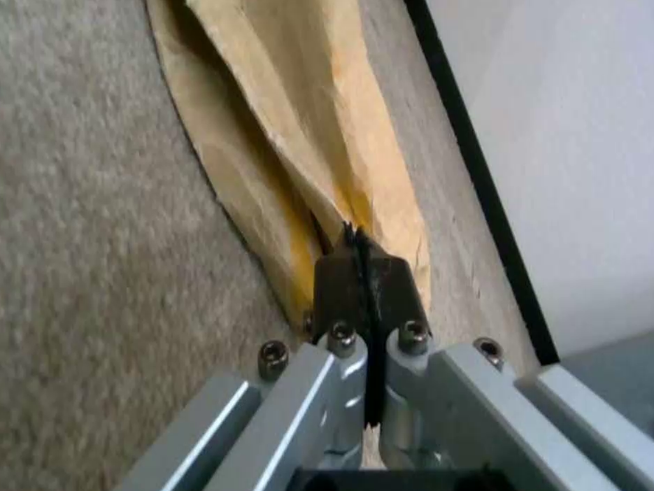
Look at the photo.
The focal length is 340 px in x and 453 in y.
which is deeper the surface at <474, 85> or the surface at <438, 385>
The surface at <474, 85>
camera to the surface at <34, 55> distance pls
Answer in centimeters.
Around 11.5 cm
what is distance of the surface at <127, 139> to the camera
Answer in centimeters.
Around 13.4 cm
